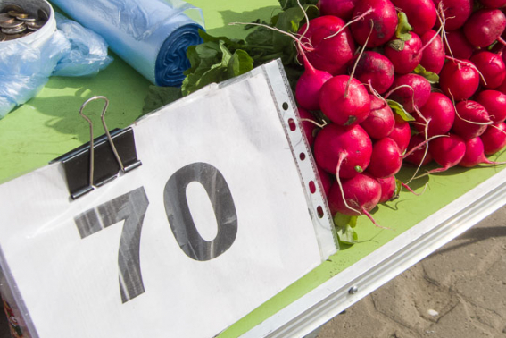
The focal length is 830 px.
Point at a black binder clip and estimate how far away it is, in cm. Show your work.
Position in the image: (99, 156)
Edges: (70, 197), (127, 127)
Apparent size = √((127 - 70)² + (197 - 127)²) = 90 px
Actual size ≈ 5.4 cm
Distance from the camera = focal length · actual size / apparent size = 830 · 5.4 / 90 = 49.8 cm
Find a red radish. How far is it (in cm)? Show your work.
Position in the image: (327, 44)
Edges: (312, 20), (344, 71)
Apparent size = √((344 - 312)² + (71 - 20)²) = 60 px
Actual size ≈ 4.5 cm
Distance from the camera = focal length · actual size / apparent size = 830 · 4.5 / 60 = 62.2 cm
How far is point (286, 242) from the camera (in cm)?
57.8
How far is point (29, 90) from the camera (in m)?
0.70
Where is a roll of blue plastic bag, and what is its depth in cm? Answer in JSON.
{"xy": [108, 1], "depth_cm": 75.2}
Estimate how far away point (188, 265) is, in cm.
53.5
